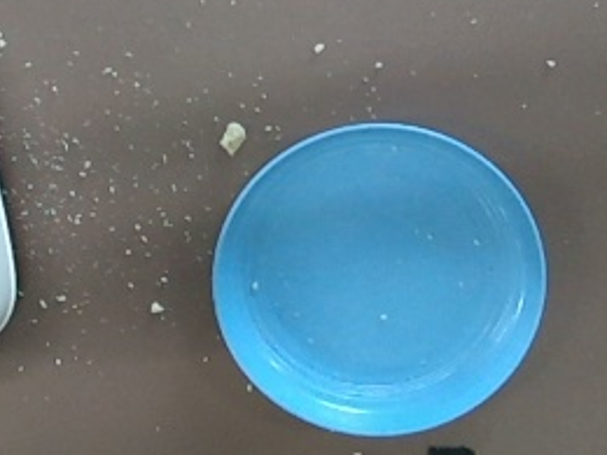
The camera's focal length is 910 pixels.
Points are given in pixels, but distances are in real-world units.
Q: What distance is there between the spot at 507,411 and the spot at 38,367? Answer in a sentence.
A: The spot at 507,411 and the spot at 38,367 sit about 305 mm from each other.
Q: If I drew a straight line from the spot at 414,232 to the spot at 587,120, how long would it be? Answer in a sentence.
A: From the spot at 414,232 to the spot at 587,120 it is 122 mm.
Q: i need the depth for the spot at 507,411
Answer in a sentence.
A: From the viewpoint of this photo, the spot at 507,411 is 606 mm away.
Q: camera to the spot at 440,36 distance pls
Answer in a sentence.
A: In camera coordinates, the spot at 440,36 has a depth of 535 mm.
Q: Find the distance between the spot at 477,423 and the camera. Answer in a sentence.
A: As far as I can tell, the spot at 477,423 is 608 mm from the camera.
